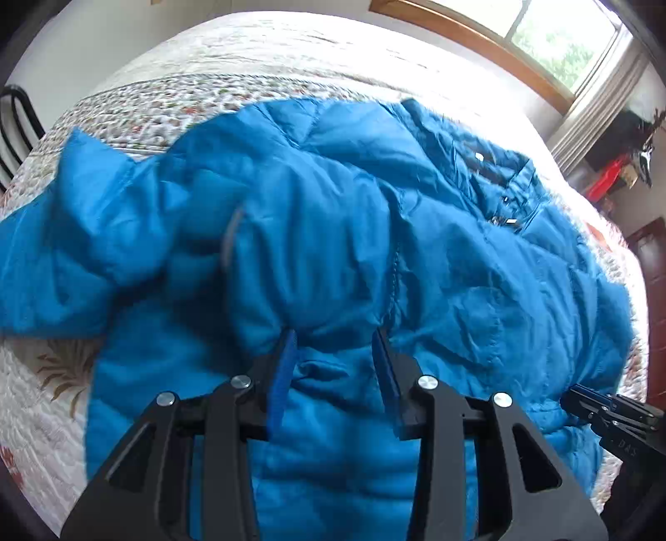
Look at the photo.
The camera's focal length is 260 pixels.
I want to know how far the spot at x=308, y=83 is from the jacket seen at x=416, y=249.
Approximately 251 millimetres.

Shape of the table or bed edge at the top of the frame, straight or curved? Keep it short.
curved, rounded

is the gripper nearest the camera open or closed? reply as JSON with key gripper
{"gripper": "open"}

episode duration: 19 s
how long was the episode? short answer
19 s

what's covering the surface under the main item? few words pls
a white patterned quilt or cloth

